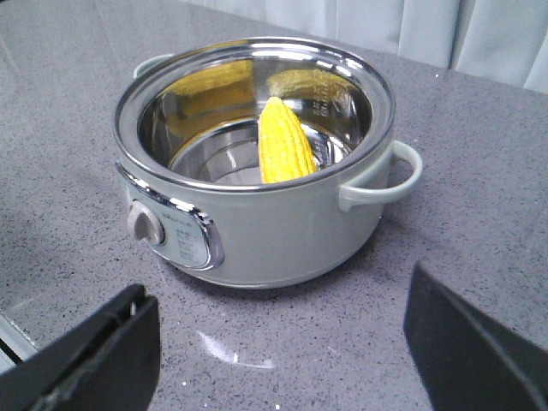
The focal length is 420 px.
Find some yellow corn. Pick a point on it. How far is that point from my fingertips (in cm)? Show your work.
Where the fingertips would meet: pixel (282, 311), depth ≈ 11.7 cm
Yellow corn: pixel (280, 144), depth ≈ 38.2 cm
Forward = object depth - fingertip depth = 38.2 - 11.7 = 26.5 cm
Right of the fingertips ≈ 0.5 cm
Down from the fingertips ≈ -7.8 cm
Distance = √(forward² + right² + down²) = √(26.5² + 0.5² + (-7.8)²) = 27.6 cm
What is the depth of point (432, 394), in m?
0.10
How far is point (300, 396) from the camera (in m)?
0.31
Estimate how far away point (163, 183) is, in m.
0.30
